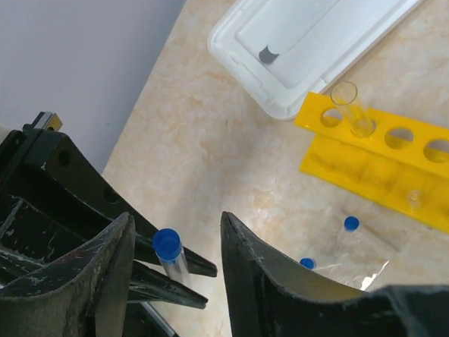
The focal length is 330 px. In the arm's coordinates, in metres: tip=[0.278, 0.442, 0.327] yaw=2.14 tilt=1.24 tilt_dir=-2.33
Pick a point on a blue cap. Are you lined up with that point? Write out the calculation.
Blue cap: at (167, 245)
Where the gripper would land if lowered straight down: (329, 251)
Error right in the image ≈ -0.020 m
Error up in the image ≈ -0.010 m
Image right, in the arm's axes = (cos(yaw), sin(yaw)) = (cos(2.14), sin(2.14)) = (-0.539, 0.842)
Image up, in the arm's axes = (-sin(yaw), cos(yaw)) = (-0.842, -0.539)
Move = error right × image right + error up × image up = -0.020 × (-0.539, 0.842) + (-0.010) × (-0.842, -0.539) = (0.019, -0.011) m
Goal = tip + move = (0.278, 0.442) + (0.019, -0.011) = (0.297, 0.431) m
Length of the move = √(0.019² + (-0.011)²) = 0.022 m
Lined up (within 0.02 m)? 0.022 ≥ 0.02, so no
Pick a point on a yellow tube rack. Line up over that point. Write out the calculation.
Yellow tube rack: at (419, 167)
Where the gripper would land if lowered straight down: (329, 251)
Error right in the image ≈ 0.101 m
Error up in the image ≈ 0.062 m
Image right, in the arm's axes = (cos(yaw), sin(yaw)) = (cos(2.14), sin(2.14)) = (-0.539, 0.842)
Image up, in the arm's axes = (-sin(yaw), cos(yaw)) = (-0.842, -0.539)
Move = error right × image right + error up × image up = 0.101 × (-0.539, 0.842) + 0.062 × (-0.842, -0.539) = (-0.107, 0.052) m
Goal = tip + move = (0.278, 0.442) + (-0.107, 0.052) = (0.171, 0.494) m
Length of the move = √((-0.107)² + 0.052²) = 0.119 m
Lined up before moving (within 0.02 m)? 0.119 ≥ 0.02, so no
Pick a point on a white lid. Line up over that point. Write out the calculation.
White lid: at (317, 26)
Where the gripper would land if lowered straight down: (329, 251)
Error right in the image ≈ 0.025 m (measured parallel to the ground, though from here the point appears left of the landing spot)
Error up in the image ≈ 0.299 m
Image right, in the arm's axes = (cos(yaw), sin(yaw)) = (cos(2.14), sin(2.14)) = (-0.539, 0.842)
Image up, in the arm's axes = (-sin(yaw), cos(yaw)) = (-0.842, -0.539)
Move = error right × image right + error up × image up = 0.025 × (-0.539, 0.842) + 0.299 × (-0.842, -0.539) = (-0.265, -0.140) m
Goal = tip + move = (0.278, 0.442) + (-0.265, -0.140) = (0.013, 0.302) m
Length of the move = √((-0.265)² + (-0.140)²) = 0.300 m
Lined up before moving (within 0.02 m)? 0.300 ≥ 0.02, so no
